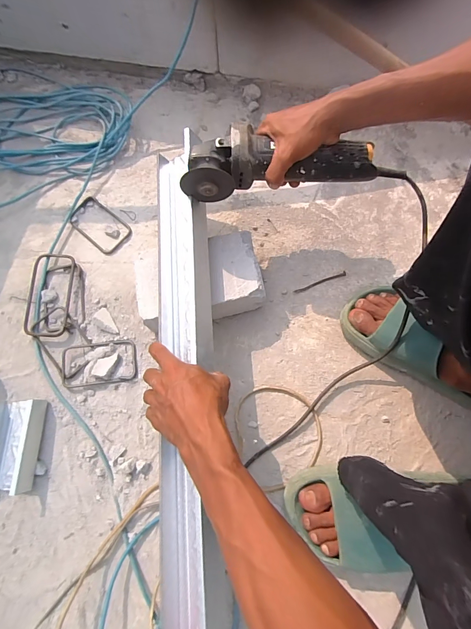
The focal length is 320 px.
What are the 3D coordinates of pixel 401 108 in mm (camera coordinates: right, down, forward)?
(196, -244, 379)

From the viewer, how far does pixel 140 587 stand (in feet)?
1.481

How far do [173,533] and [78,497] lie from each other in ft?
0.601

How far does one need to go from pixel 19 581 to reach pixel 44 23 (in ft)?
3.277

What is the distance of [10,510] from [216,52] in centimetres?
88.9

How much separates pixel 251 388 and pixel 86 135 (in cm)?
62.3

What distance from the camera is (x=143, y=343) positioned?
0.552 metres

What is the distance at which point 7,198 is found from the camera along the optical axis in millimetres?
640

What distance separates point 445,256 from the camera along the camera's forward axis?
26.9 cm

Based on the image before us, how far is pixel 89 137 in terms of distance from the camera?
67.6 cm

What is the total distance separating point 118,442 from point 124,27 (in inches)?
30.61

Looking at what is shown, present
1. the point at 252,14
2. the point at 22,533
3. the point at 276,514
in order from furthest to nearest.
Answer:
the point at 252,14 → the point at 22,533 → the point at 276,514

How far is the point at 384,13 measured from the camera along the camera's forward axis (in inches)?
21.04

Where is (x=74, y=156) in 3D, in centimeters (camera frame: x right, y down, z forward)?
(-33.1, -32.5, 65.8)

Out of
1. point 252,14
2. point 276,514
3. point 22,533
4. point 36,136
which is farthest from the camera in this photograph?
point 36,136

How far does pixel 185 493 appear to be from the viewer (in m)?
0.411

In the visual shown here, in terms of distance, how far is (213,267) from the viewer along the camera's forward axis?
504 mm

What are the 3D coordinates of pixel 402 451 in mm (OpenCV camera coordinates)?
(259, 212, 496)

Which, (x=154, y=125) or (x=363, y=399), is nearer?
(x=363, y=399)

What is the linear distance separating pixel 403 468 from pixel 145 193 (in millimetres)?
658

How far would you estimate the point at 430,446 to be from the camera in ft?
1.632

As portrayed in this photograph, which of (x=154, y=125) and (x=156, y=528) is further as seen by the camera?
(x=154, y=125)

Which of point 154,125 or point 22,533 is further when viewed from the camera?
point 154,125
